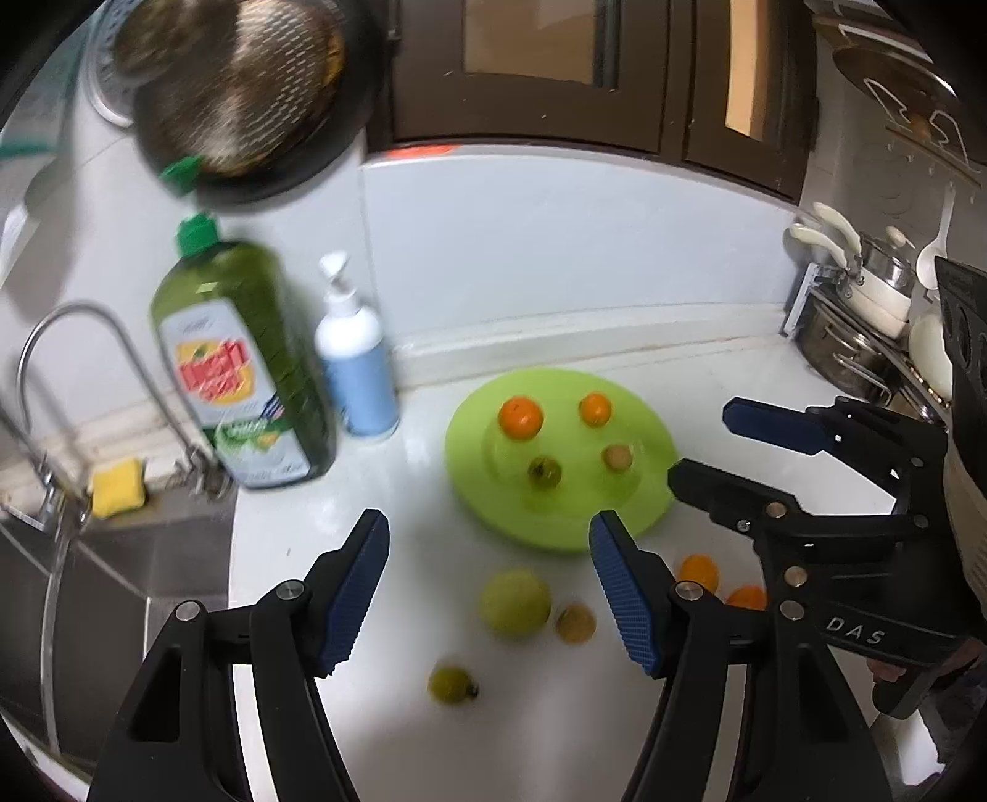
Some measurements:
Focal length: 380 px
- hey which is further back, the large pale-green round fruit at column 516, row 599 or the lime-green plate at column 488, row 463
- the lime-green plate
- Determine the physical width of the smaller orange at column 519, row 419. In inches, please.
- 1.6 inches
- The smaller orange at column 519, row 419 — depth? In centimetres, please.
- 34.7 centimetres
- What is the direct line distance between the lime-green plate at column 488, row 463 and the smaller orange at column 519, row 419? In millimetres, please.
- 49 millimetres
